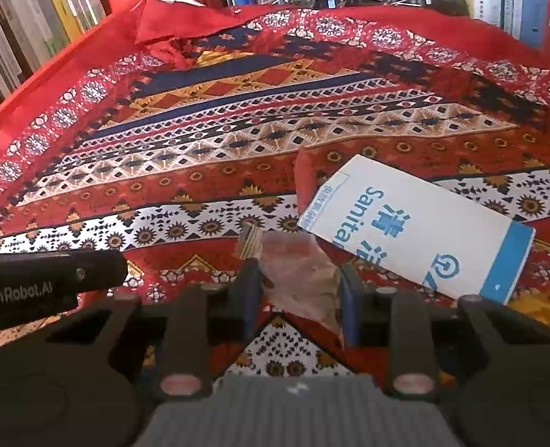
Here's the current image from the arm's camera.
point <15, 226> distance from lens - 295 mm.
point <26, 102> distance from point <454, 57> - 428 mm.
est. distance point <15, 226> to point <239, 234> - 215 mm.
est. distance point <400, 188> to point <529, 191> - 79 mm.
